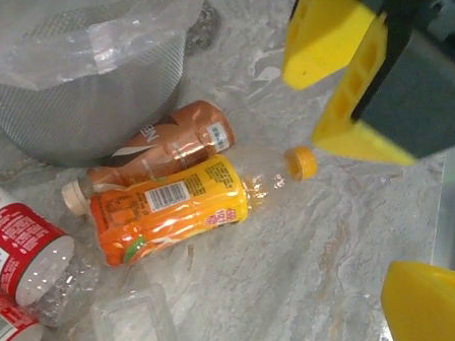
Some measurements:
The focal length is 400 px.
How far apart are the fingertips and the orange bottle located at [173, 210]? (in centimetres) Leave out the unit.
22.6

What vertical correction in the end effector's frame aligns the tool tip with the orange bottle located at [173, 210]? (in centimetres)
down by 12.0

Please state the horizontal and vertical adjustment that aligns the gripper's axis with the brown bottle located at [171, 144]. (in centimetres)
left by 1.0 and down by 8.9

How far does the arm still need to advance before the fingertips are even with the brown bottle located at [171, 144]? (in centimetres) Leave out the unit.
24.7

